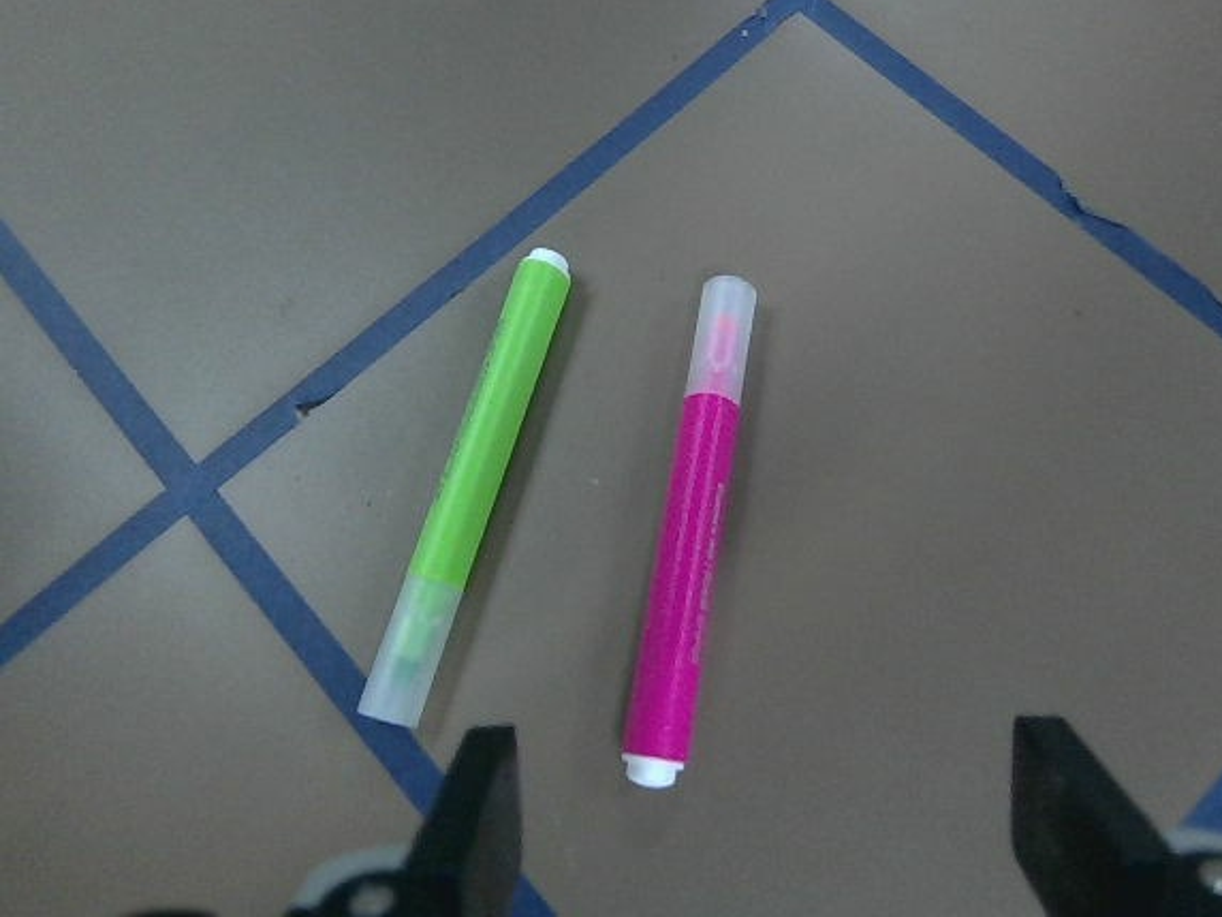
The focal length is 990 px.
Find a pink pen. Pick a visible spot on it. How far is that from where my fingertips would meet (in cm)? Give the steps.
Where the fingertips would meet: pixel (760, 762), depth ≈ 16.0 cm
Pink pen: pixel (656, 736), depth ≈ 23.4 cm
Ahead = object depth - fingertip depth = 23.4 - 16.0 = 7.4 cm
Right of the fingertips ≈ -1.9 cm
Down from the fingertips ≈ 2.1 cm
Straight-line distance = √(ahead² + right² + down²) = √(7.4² + (-1.9)² + 2.1²) = 7.9 cm
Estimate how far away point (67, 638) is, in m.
0.265
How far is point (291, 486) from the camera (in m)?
0.276
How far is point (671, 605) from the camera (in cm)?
24.6
